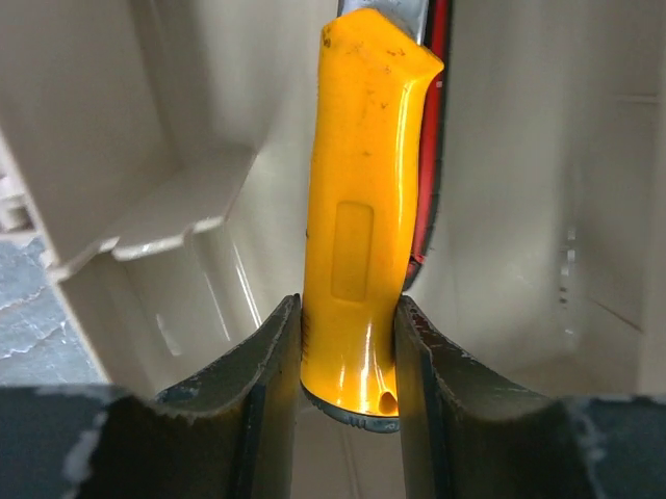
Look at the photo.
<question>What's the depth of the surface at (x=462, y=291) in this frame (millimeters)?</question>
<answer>242 millimeters</answer>
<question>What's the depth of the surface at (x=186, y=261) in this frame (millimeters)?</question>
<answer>224 millimeters</answer>
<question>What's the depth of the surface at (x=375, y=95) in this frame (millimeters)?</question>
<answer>113 millimeters</answer>
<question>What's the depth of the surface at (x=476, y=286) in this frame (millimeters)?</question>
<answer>242 millimeters</answer>
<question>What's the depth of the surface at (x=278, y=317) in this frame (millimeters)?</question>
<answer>121 millimeters</answer>
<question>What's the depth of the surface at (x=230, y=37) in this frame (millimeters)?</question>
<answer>190 millimeters</answer>
